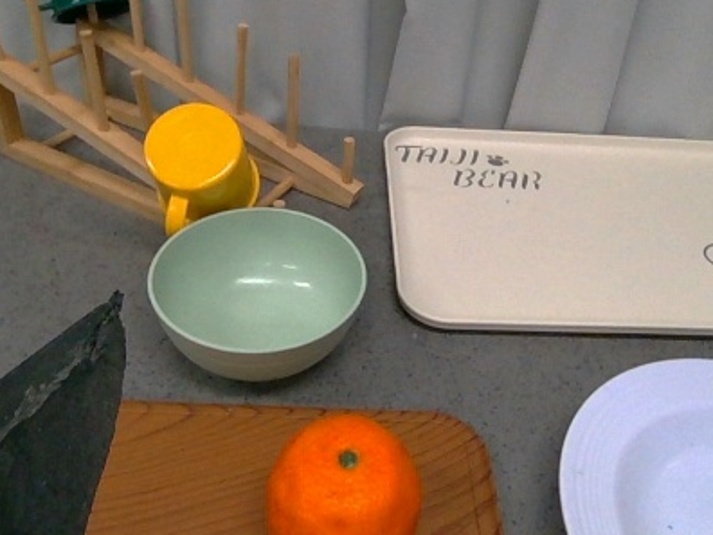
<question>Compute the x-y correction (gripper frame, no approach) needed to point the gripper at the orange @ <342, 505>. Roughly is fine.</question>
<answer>The gripper should go 1 inch left and 8 inches down.</answer>
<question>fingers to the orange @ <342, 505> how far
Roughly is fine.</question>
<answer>9 inches from the fingertips.</answer>
